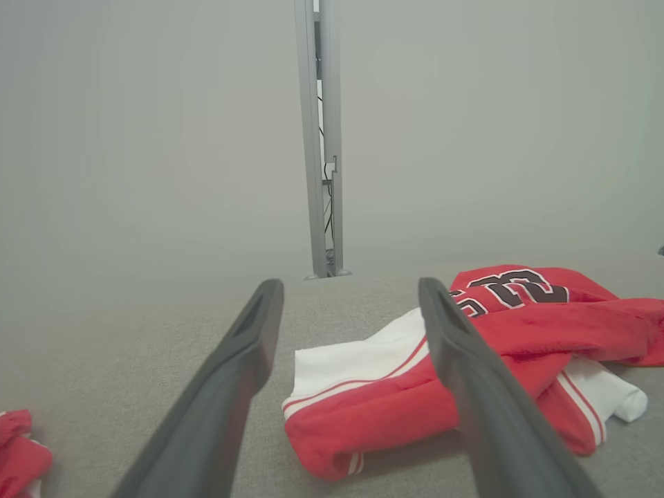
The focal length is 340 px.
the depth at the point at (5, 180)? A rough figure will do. 61 centimetres.
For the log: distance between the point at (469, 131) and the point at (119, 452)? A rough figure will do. 76 centimetres.
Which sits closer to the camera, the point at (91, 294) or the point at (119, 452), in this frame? The point at (119, 452).
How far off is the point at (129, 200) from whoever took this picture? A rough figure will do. 65 centimetres.
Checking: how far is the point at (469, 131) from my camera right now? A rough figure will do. 70 centimetres.
